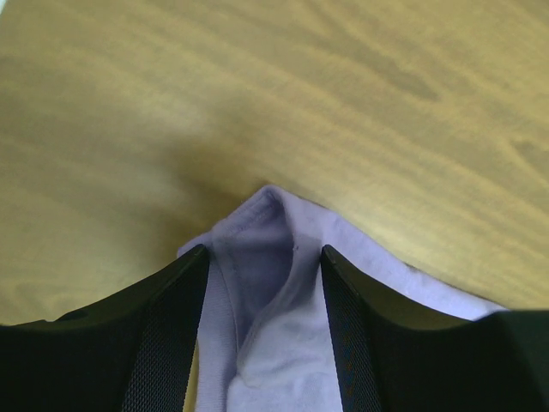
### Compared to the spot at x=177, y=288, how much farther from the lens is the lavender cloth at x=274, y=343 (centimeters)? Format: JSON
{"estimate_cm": 6.0}

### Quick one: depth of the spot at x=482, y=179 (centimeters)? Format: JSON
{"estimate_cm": 17.5}

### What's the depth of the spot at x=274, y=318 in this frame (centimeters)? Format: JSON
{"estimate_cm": 15.9}

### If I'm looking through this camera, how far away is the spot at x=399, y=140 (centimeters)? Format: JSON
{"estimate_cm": 16.3}

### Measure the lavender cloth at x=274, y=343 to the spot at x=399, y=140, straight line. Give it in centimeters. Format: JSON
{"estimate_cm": 11.6}

